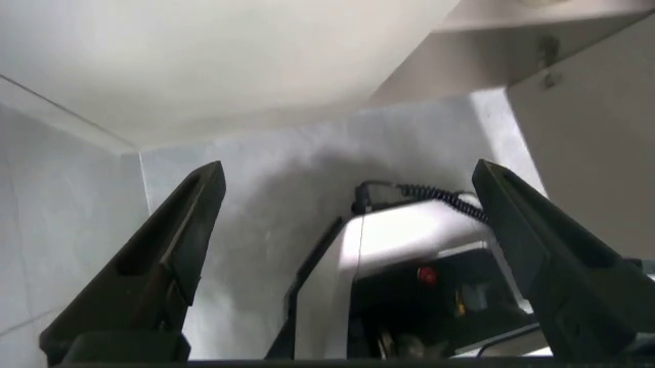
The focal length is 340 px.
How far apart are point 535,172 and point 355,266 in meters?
0.65

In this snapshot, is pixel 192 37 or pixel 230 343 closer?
pixel 192 37

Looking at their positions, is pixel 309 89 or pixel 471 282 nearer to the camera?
pixel 309 89

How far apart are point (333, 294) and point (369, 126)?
42.2 centimetres

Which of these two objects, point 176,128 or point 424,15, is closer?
point 424,15

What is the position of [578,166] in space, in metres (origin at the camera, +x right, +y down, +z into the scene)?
(0.546, -0.049, 0.725)

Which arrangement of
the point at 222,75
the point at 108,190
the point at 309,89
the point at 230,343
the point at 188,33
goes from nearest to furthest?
the point at 188,33 → the point at 222,75 → the point at 309,89 → the point at 108,190 → the point at 230,343

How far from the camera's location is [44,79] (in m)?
0.28

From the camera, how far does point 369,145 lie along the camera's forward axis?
0.79 meters

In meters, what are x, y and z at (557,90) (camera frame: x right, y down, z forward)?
(0.497, -0.212, 0.721)

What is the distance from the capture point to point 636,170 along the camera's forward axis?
0.62 m

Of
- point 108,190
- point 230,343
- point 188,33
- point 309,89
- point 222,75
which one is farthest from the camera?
point 230,343

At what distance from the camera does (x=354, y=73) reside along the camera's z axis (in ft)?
1.30

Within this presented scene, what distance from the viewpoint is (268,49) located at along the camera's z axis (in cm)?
29.7

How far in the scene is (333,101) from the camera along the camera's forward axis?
0.49 m

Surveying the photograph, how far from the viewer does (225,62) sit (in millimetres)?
306

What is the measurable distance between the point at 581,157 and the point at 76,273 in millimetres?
935

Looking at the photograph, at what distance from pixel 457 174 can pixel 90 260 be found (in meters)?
0.77

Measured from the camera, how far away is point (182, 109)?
0.41 metres

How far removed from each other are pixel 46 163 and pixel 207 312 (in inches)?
16.96

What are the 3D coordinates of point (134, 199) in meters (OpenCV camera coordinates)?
(-0.366, 0.022, 0.636)

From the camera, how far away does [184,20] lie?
0.23 metres

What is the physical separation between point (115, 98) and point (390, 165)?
0.59 meters
